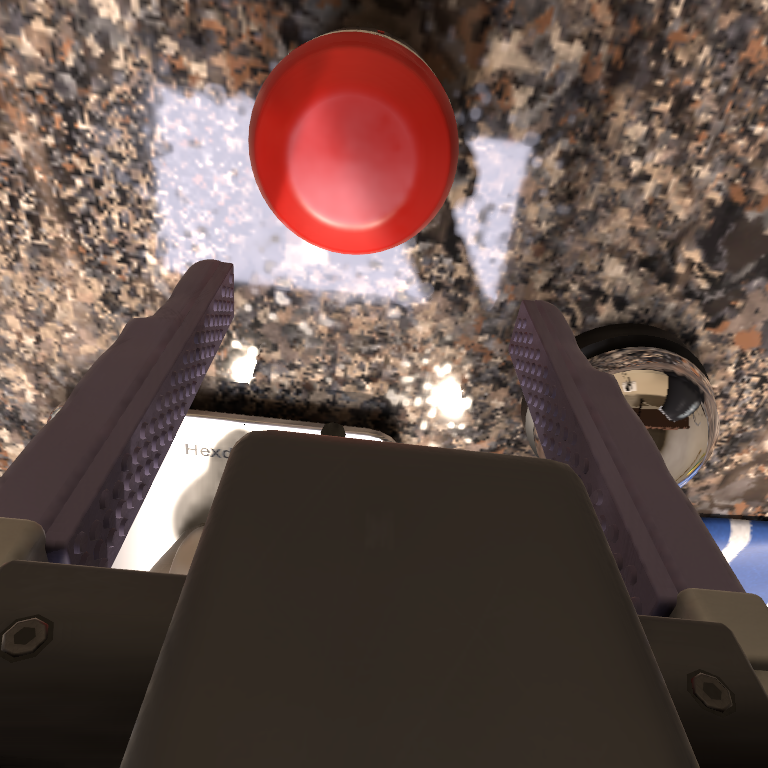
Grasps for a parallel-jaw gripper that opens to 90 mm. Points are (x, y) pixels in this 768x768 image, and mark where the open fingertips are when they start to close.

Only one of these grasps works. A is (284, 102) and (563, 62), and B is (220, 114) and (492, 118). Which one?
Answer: B

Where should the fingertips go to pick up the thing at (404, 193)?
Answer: [[225, 101], [480, 170]]

